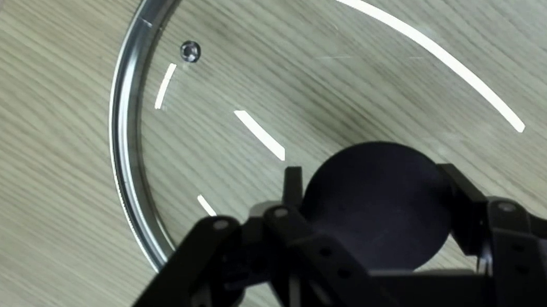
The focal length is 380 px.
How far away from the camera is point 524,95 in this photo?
7.28 inches

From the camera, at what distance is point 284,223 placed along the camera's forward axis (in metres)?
0.119

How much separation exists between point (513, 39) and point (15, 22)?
260 mm

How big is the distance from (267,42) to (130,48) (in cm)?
7.2

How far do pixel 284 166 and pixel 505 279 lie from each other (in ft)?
0.469

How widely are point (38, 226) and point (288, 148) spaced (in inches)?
6.74

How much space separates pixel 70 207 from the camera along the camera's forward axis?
0.248 meters

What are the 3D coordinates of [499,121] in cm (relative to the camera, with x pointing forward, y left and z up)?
(19.1, -11.7, 1.6)

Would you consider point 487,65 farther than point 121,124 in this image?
No

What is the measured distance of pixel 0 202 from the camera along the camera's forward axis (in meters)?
0.255

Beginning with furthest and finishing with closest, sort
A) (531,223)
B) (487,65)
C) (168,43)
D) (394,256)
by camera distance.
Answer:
(168,43) > (487,65) > (394,256) > (531,223)

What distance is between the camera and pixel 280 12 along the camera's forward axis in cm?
19.4

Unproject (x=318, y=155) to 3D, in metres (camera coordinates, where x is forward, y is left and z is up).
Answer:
(0.212, -0.025, -0.001)

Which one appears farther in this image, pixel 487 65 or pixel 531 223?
pixel 487 65

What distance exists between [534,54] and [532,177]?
6.5 cm

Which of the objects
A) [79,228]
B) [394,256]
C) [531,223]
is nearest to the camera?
[531,223]

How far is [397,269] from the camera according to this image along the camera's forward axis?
14.1cm

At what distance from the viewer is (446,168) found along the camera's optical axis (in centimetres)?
15.4

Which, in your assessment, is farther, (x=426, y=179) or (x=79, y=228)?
(x=79, y=228)

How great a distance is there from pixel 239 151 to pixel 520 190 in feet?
0.508

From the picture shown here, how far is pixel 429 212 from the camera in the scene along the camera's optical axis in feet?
0.457

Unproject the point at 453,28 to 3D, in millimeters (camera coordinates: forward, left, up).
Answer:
(182, -88, 61)

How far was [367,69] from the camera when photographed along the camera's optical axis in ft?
0.638
